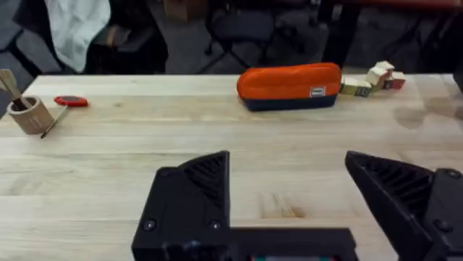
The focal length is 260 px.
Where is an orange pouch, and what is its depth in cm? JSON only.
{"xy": [290, 83], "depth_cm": 56.9}
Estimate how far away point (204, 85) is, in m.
0.69
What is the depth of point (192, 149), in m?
0.53
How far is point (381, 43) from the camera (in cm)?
248.6
